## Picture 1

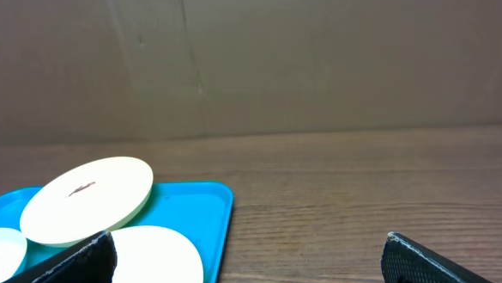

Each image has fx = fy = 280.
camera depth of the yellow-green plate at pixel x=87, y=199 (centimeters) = 43.9
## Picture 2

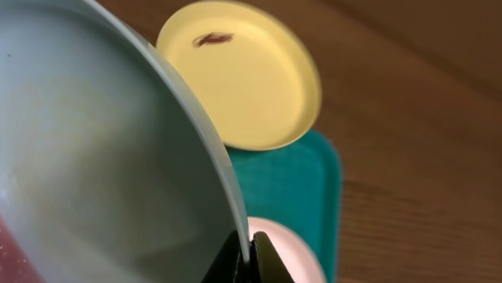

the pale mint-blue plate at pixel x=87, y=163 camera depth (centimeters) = 11.6
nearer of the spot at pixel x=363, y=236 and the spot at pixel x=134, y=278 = spot at pixel x=134, y=278
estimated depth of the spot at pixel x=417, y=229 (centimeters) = 38.1
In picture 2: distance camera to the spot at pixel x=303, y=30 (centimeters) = 38.2
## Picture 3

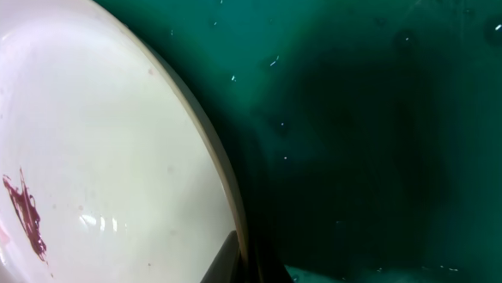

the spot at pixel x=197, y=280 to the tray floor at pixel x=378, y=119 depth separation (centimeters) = 3.2
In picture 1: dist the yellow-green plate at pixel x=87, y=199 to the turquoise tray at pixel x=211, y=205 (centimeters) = 20.6
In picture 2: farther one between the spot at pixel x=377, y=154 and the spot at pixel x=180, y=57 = spot at pixel x=377, y=154
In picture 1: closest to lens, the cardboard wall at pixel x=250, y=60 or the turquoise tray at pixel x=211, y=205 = turquoise tray
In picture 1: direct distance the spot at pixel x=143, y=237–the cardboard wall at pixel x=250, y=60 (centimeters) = 37.6
